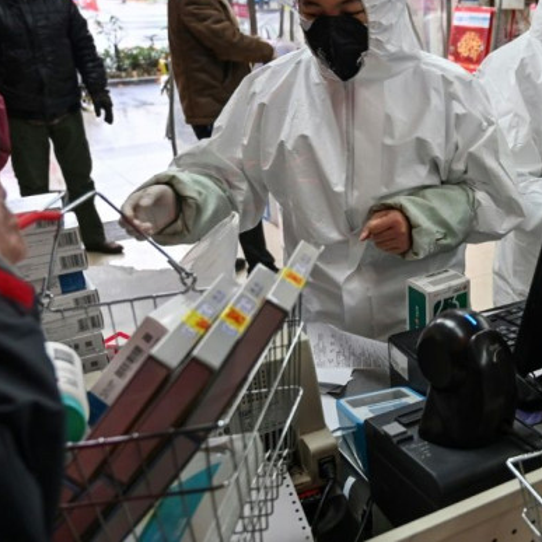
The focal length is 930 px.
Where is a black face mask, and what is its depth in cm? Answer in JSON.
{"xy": [339, 44], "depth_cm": 162.1}
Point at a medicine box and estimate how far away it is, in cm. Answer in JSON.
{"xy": [370, 409], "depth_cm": 116.7}
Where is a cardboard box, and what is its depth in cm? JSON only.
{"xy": [434, 296], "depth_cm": 135.5}
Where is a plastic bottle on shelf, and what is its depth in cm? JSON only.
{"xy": [70, 388], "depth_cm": 80.0}
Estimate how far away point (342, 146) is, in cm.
169.1
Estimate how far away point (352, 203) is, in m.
1.678
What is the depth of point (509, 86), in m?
1.997
